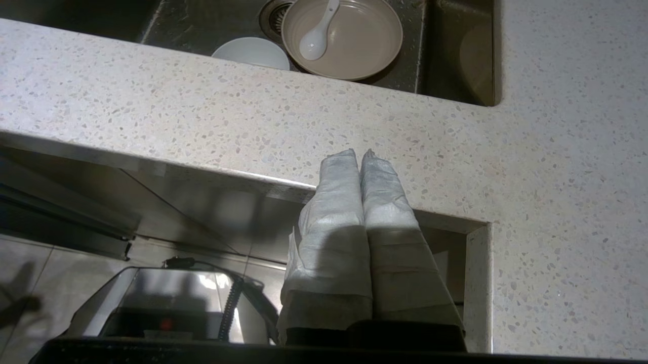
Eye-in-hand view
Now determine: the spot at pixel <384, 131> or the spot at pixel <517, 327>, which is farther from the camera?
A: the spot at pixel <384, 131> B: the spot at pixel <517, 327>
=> A
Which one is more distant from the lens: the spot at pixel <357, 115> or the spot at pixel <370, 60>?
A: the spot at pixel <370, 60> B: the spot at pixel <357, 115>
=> A
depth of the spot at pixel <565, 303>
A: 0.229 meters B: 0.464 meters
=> A
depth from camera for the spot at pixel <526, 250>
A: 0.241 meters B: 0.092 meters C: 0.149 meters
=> A
